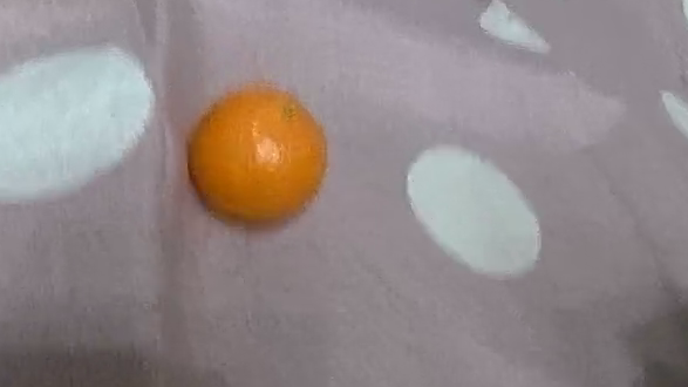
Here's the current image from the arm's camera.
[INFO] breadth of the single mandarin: 47 mm
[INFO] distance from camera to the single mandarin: 224 mm
